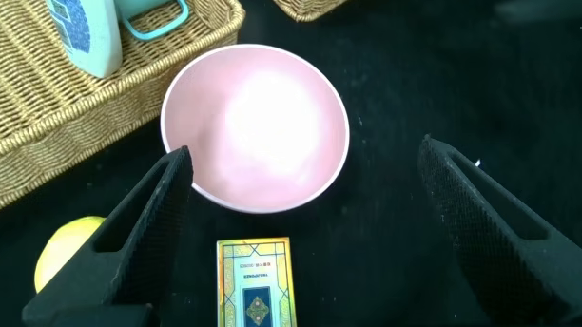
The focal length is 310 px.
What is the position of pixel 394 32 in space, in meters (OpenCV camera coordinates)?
(0.140, -0.178, 0.421)

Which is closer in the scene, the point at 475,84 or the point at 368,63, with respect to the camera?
the point at 368,63

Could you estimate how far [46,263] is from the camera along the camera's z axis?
0.189 m

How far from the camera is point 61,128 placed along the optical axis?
21.8cm

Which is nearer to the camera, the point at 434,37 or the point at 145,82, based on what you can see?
the point at 145,82

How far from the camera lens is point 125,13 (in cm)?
29.9

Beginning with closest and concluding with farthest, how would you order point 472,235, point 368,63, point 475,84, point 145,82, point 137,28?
point 472,235 < point 145,82 < point 137,28 < point 368,63 < point 475,84

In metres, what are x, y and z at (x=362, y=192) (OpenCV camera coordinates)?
(0.072, 0.029, 0.314)

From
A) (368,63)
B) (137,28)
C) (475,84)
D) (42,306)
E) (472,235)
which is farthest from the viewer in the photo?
(475,84)

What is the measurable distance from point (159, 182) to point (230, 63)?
0.661ft

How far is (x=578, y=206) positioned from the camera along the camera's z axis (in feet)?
1.209

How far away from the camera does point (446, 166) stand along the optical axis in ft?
0.331

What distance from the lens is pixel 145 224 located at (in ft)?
0.262

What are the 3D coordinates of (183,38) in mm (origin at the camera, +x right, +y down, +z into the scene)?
(-117, -136, 327)

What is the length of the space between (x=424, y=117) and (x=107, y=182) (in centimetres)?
34.7

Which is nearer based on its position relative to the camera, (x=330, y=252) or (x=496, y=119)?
(x=330, y=252)

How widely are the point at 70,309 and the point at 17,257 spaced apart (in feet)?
0.789

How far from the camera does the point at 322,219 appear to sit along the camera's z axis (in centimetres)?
29.4

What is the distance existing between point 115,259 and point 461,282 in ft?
1.052

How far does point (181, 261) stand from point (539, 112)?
1.570ft

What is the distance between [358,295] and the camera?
0.273 metres

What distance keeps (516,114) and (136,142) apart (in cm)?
46.0

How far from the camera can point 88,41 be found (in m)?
0.245
